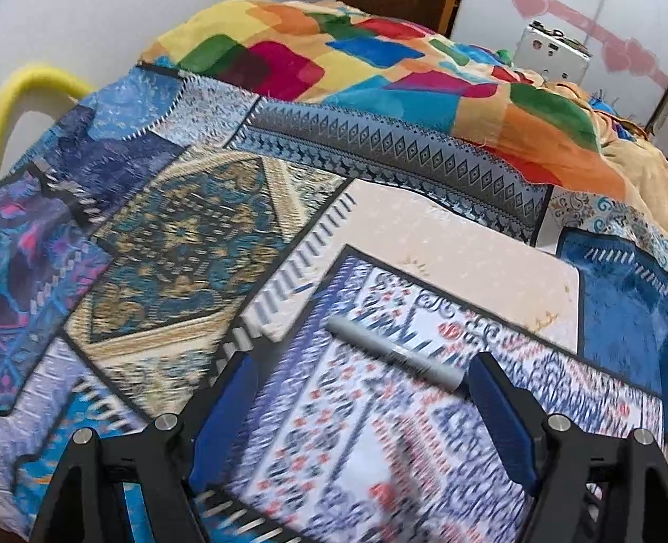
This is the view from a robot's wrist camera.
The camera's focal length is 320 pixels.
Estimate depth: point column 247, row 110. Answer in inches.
Roughly 16.4 in from the viewpoint.
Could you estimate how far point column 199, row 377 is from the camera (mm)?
Roughly 165 mm from the viewpoint.
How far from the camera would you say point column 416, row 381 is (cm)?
17.2 cm.
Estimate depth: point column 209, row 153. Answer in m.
About 0.296 m.
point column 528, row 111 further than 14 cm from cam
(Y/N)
Y
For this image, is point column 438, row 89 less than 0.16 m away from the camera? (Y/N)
N
